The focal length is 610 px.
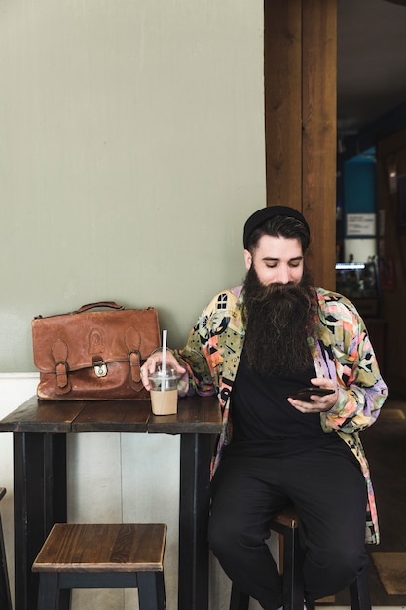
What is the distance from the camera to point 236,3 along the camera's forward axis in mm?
2201

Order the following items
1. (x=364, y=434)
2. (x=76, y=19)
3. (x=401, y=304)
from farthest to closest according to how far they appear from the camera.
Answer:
1. (x=401, y=304)
2. (x=364, y=434)
3. (x=76, y=19)

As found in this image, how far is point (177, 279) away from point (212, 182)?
38 cm

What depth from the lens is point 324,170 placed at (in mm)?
2695

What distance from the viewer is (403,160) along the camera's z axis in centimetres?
589

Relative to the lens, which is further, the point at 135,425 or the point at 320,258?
the point at 320,258

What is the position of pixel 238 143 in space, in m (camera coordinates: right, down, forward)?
(0.13, -0.59, 2.22)

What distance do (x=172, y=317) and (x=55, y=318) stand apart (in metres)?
0.43

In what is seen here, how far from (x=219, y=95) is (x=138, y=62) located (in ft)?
1.03

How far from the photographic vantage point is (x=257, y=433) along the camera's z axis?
2.06 m

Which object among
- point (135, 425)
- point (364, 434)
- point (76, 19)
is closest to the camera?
point (135, 425)

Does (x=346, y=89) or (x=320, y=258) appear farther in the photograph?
(x=346, y=89)

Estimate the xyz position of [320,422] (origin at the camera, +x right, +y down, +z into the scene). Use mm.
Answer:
(391, 389, 2033)

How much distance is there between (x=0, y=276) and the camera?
2.27 m

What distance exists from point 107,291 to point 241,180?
0.64m

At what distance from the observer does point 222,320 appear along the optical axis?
7.00 ft

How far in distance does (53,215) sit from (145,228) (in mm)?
343

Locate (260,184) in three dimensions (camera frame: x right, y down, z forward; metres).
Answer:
(0.21, -0.44, 2.23)

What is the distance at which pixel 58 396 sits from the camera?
6.72 feet

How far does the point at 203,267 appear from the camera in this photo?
227cm

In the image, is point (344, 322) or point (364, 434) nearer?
point (344, 322)

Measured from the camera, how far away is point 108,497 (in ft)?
7.48

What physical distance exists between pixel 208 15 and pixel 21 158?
0.85 m
